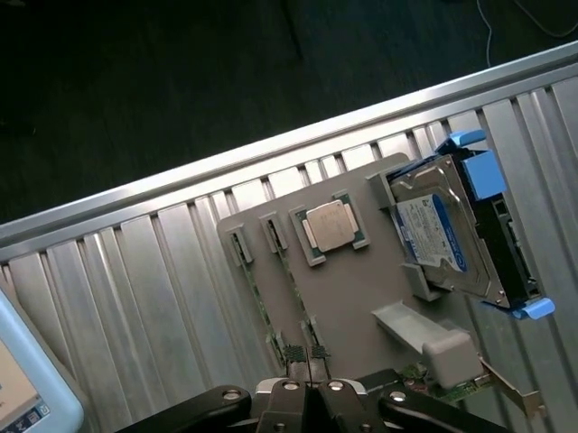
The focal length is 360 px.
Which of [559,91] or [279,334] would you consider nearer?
[279,334]

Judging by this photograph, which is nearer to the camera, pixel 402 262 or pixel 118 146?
pixel 402 262

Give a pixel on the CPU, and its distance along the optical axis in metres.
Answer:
[331,225], 0.346 metres

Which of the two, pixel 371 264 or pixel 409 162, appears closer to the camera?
pixel 409 162

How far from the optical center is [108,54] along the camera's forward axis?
4.030 feet

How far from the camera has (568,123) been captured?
0.383 metres

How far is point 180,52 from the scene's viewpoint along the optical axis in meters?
1.235

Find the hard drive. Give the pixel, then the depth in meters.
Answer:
(447, 239), 0.256 meters

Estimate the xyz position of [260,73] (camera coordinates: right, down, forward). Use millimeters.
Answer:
(-97, -515, 1238)

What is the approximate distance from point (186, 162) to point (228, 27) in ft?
1.665

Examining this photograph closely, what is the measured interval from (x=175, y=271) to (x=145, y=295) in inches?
1.53

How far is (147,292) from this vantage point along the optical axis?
36.1 cm

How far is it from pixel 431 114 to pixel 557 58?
15.9 centimetres

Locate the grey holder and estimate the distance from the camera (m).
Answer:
(352,299), 0.357 m

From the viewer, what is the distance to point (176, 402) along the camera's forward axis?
35.5cm

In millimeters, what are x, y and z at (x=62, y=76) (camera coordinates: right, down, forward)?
(-782, -502, 1219)

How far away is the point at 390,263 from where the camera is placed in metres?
0.360

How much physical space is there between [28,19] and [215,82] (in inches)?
27.36

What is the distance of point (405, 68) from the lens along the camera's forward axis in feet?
4.129

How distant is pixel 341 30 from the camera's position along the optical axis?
1.260 metres
